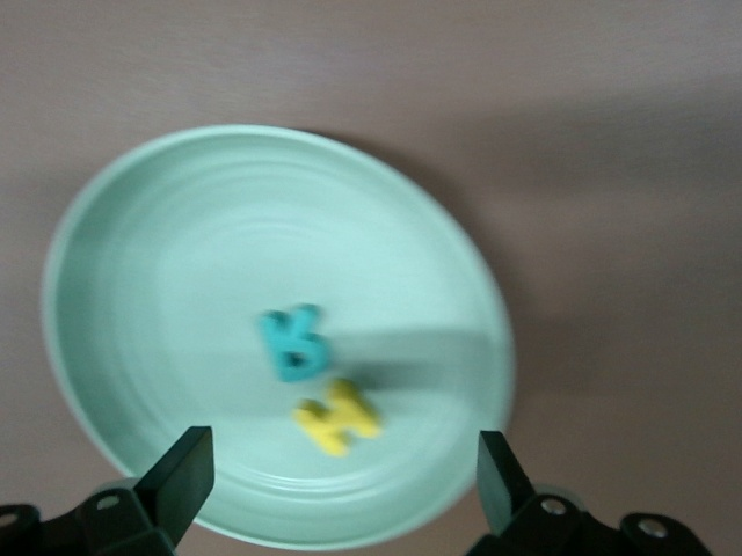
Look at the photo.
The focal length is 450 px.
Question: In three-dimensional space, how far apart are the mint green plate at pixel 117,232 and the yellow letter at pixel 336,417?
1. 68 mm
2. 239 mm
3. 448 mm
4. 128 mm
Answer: 4

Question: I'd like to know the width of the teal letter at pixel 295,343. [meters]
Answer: 0.025 m.

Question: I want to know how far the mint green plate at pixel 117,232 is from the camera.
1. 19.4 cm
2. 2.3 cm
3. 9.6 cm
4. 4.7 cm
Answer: 1

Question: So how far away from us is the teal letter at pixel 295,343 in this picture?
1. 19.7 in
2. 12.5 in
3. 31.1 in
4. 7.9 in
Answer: 4

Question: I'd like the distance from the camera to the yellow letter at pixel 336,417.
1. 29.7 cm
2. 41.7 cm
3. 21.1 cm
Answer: 3

